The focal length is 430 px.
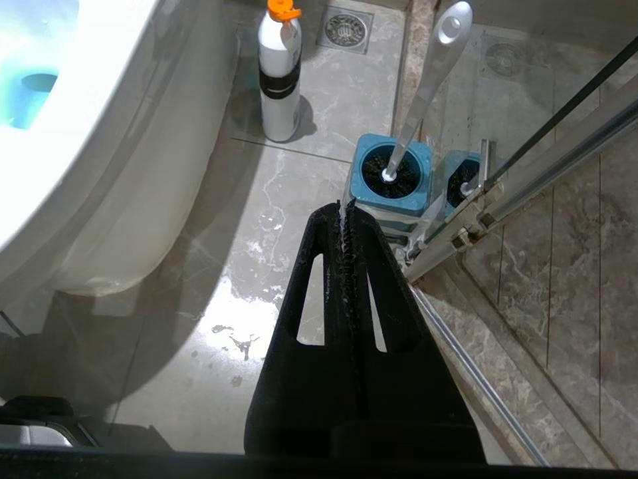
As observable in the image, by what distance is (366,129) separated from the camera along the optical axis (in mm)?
783

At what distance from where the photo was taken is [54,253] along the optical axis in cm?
34.4

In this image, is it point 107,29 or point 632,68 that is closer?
point 632,68

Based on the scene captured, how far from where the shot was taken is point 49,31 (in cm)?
46.1

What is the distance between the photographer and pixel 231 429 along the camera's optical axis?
0.617 m

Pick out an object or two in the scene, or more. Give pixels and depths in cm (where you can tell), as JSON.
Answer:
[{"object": "bottle", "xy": [280, 74], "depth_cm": 58.7}, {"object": "glass partition", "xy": [595, 113]}]

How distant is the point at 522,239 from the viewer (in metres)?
0.734

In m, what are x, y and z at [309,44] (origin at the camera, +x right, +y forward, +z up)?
(-0.019, 0.831, 0.380)

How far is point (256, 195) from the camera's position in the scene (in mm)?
726

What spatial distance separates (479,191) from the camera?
1.260 ft

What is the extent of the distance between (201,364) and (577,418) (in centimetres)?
57.2

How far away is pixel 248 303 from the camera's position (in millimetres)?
672

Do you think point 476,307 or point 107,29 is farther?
point 476,307

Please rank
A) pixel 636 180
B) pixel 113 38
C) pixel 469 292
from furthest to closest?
pixel 636 180
pixel 469 292
pixel 113 38

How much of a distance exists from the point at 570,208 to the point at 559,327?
0.703 feet

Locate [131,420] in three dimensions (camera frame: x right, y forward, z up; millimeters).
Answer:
(-276, 611, -265)

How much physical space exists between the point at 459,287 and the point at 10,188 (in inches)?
23.37

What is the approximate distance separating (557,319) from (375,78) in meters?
0.527
